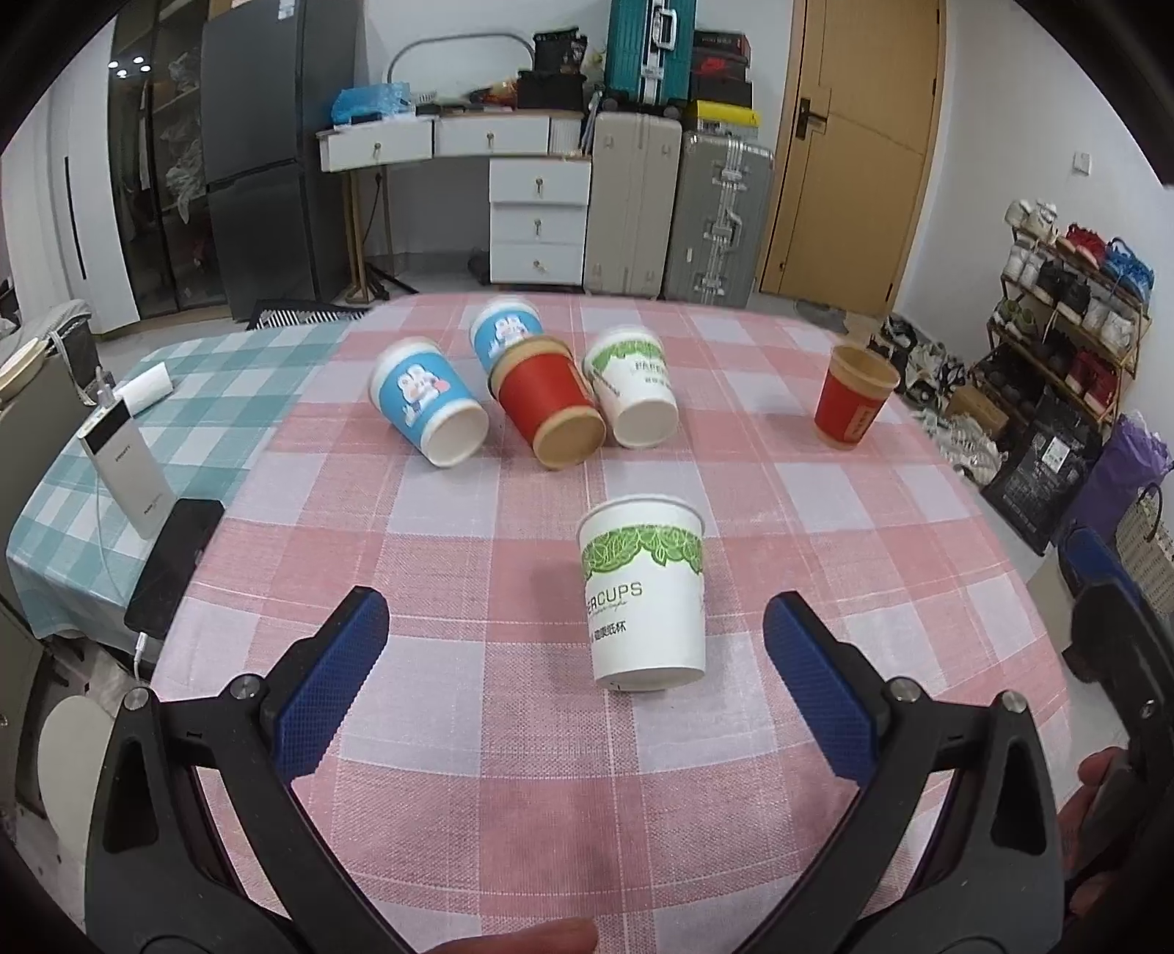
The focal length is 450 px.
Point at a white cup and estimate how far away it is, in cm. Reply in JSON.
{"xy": [642, 541], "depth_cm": 21.3}
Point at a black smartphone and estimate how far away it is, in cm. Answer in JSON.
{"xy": [202, 521], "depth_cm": 36.0}
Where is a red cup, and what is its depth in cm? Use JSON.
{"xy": [858, 382], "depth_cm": 34.3}
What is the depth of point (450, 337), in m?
0.501
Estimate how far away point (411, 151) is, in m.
1.242
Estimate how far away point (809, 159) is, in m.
1.689
